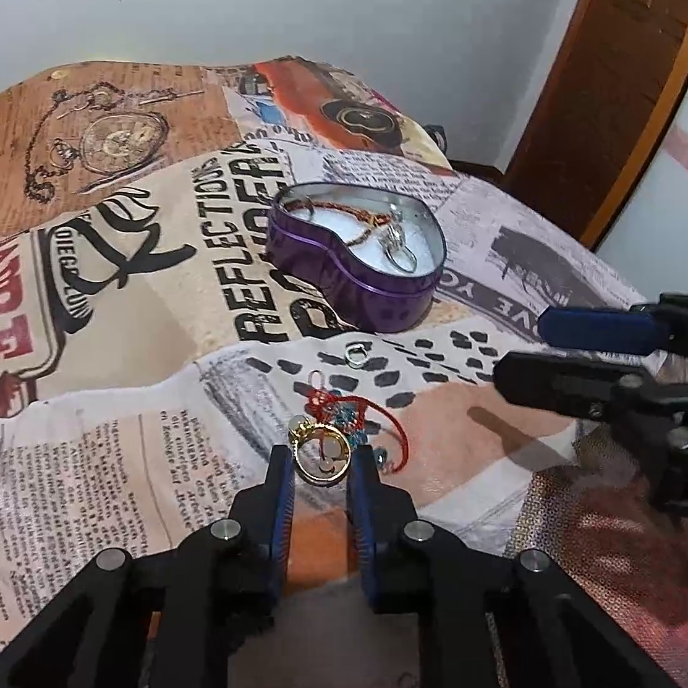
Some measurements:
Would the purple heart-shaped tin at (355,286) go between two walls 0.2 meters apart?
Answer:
yes
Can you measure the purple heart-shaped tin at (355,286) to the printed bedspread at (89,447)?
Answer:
0.133 meters
